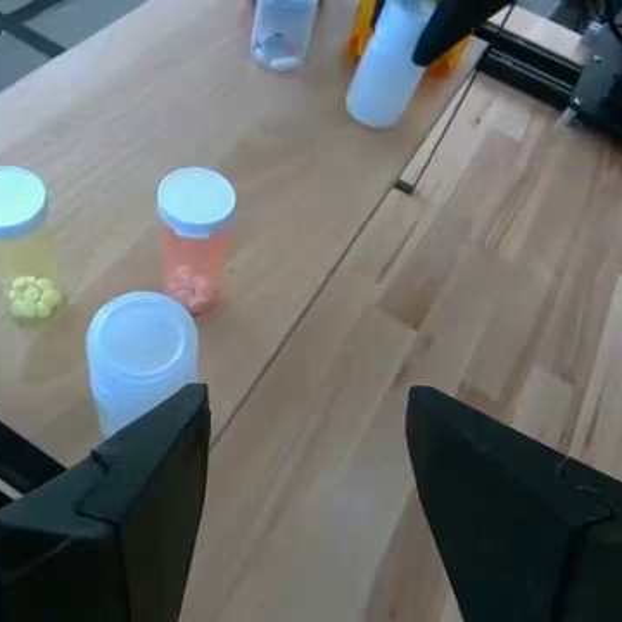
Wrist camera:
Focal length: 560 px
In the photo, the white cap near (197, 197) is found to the left of the gripper.
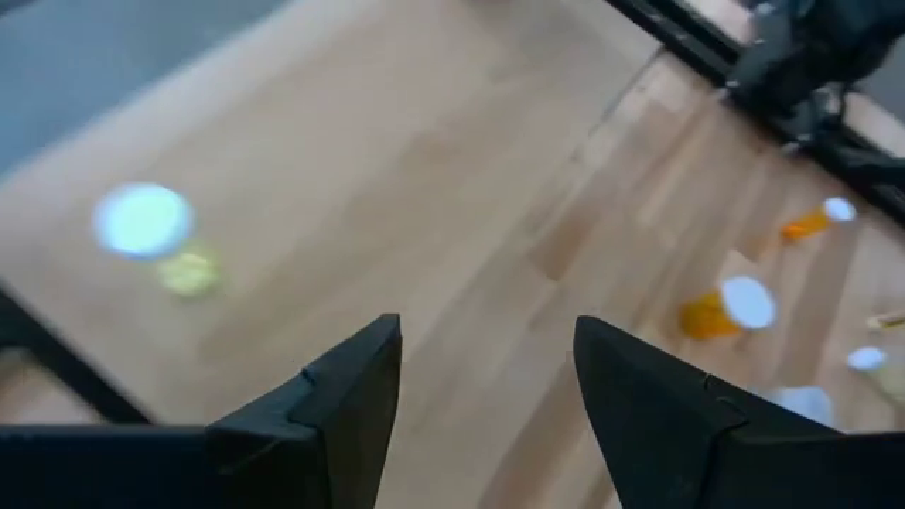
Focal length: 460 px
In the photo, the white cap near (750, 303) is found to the right of the gripper.
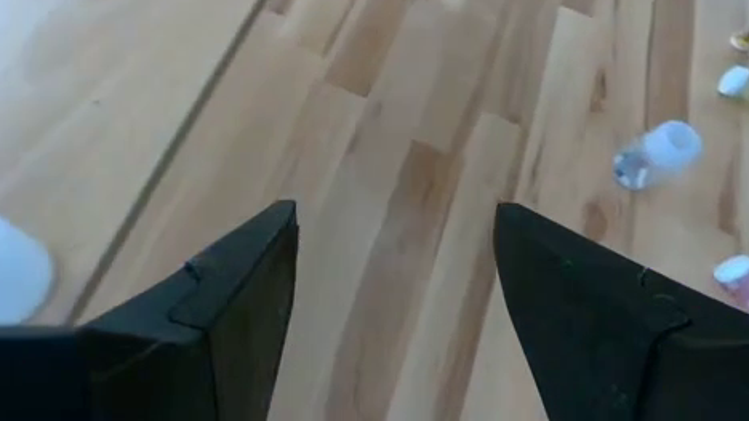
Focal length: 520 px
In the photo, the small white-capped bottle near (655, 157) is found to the right of the gripper.
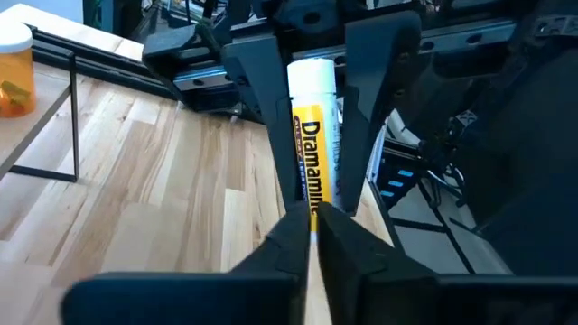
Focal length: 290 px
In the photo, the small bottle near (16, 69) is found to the left of the gripper.
